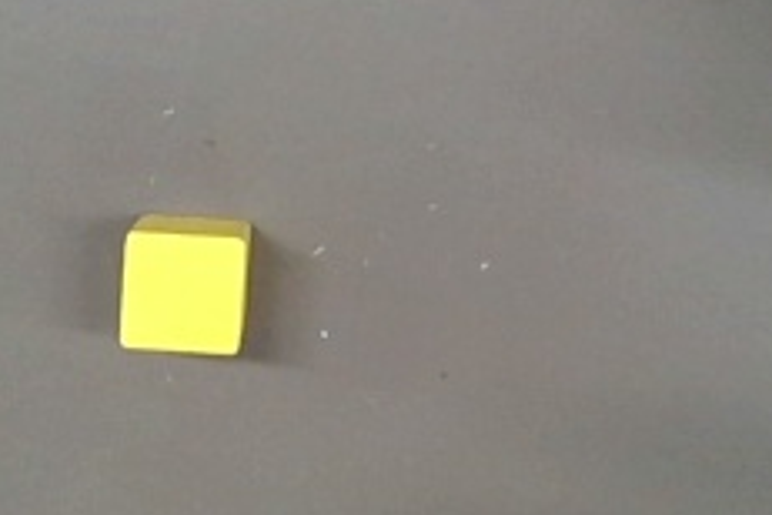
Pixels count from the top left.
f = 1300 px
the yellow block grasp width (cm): 4.9
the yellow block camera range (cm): 53.1
